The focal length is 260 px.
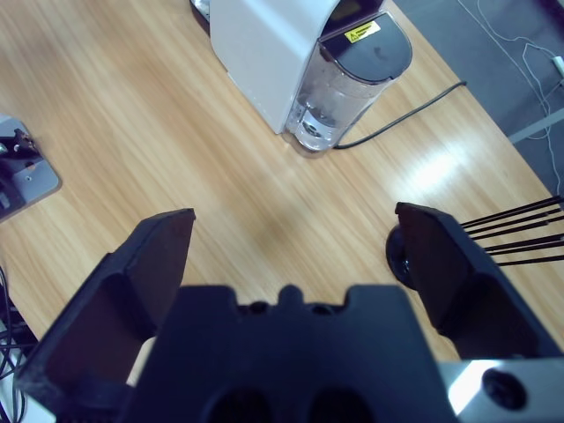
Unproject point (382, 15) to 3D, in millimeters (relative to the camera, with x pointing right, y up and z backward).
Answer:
(99, 224, -276)

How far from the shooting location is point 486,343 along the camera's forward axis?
0.071 m

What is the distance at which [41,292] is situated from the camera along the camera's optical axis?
0.283m

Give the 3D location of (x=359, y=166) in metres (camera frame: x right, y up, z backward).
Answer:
(0.114, 0.095, -0.428)

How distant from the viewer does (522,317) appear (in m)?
0.061

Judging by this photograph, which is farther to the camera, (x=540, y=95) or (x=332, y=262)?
(x=540, y=95)

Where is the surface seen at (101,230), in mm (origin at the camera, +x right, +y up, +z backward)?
(-225, -7, -312)

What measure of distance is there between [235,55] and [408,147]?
318 mm

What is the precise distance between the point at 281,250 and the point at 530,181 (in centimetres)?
54.0

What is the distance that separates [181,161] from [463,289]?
35.8 cm

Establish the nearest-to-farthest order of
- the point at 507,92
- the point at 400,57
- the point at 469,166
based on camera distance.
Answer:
the point at 400,57, the point at 469,166, the point at 507,92

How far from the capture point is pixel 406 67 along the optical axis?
10.54 inches

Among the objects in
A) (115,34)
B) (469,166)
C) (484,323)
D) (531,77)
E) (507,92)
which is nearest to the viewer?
(484,323)

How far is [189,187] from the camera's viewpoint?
0.350 meters

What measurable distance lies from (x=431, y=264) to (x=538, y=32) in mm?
3396

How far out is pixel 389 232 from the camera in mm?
412

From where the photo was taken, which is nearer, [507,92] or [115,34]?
[115,34]

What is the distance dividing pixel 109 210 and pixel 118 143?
0.299ft

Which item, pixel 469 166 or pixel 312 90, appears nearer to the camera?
pixel 312 90

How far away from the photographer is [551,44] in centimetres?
214.9

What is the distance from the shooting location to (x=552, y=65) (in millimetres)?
2058

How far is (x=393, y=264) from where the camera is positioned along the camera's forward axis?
39.1 cm

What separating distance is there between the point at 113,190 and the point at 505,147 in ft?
2.290
